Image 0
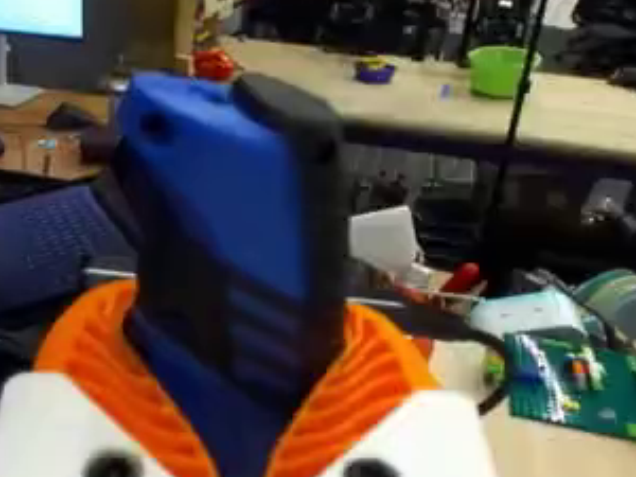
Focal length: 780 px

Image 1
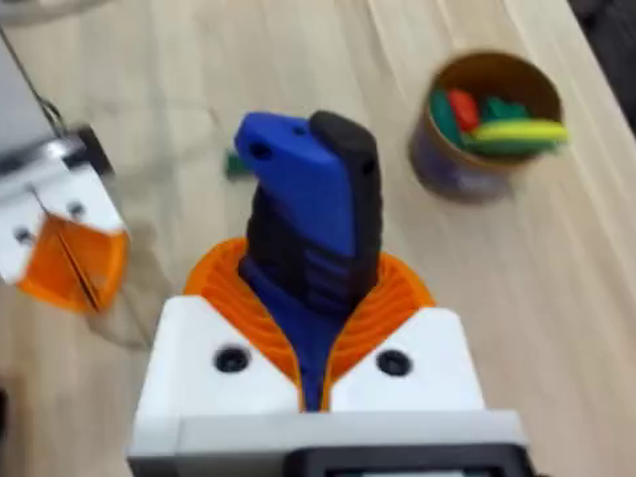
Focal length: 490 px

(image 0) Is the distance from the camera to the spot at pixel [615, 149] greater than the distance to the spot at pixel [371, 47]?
no
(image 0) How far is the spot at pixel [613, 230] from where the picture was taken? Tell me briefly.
The camera is 2.36 meters from the spot at pixel [613, 230].
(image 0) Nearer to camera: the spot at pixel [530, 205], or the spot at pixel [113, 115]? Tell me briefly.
The spot at pixel [113, 115] sits closer.
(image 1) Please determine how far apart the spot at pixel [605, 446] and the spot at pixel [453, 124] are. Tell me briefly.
My estimate is 0.35 meters.
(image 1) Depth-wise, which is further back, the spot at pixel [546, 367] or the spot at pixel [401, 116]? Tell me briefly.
It's the spot at pixel [401, 116].
